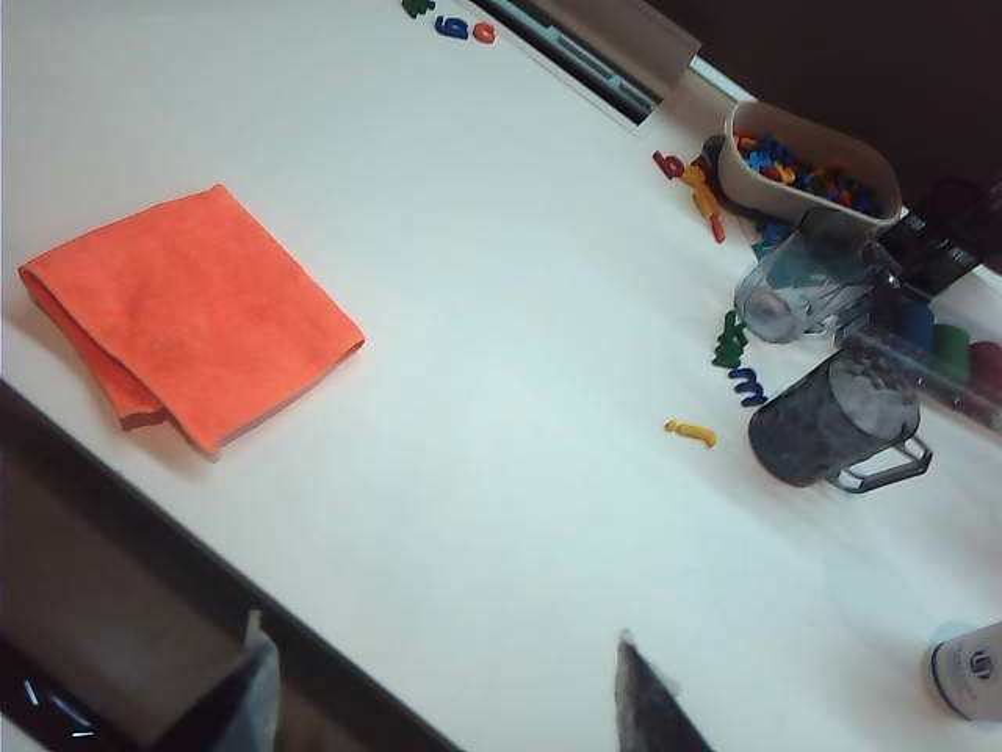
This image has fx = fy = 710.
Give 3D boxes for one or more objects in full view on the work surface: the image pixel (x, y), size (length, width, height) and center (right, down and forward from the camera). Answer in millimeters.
1. orange cloth: [187, 310]; [161, 145, 37]; [-193, -39, 464] mm
2. dark gray mug: [857, 404]; [183, 74, 98]; [296, 50, 552] mm

